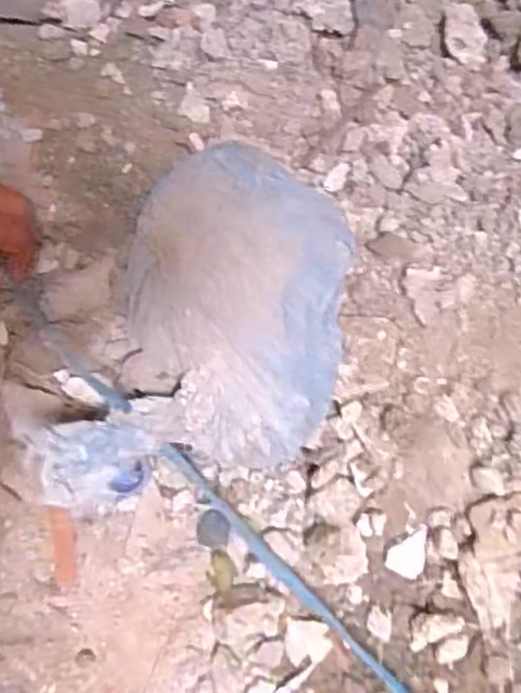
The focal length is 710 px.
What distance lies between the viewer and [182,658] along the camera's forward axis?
20.57 inches

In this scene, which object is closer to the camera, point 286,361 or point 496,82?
point 286,361

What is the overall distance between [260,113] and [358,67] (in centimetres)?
8.9

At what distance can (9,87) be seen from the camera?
59.5 centimetres

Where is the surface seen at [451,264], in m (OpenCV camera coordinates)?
(0.139, -0.060, 0.498)

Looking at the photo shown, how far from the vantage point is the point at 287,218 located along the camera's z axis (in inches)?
17.13

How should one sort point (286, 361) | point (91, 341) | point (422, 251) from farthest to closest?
point (91, 341), point (422, 251), point (286, 361)

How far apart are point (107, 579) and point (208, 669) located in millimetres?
94

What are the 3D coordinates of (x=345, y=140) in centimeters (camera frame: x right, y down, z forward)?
(6.3, -15.4, 51.0)

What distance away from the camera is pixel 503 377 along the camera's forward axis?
50.9 cm

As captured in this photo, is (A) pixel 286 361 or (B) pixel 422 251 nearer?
(A) pixel 286 361

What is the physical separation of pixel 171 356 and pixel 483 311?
0.229 m

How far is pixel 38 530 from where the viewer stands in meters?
0.554

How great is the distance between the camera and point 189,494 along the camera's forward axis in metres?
0.534

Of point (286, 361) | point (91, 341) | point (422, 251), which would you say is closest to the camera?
point (286, 361)

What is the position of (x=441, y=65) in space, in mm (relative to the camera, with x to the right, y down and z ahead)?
(147, -231, 545)

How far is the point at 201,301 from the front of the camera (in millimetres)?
478

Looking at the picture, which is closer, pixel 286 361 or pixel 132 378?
pixel 286 361

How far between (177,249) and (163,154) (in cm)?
11.8

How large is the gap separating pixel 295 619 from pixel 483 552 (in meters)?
0.137

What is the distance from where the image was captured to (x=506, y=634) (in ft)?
1.624

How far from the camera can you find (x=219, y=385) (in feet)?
1.596

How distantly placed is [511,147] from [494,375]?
0.178m
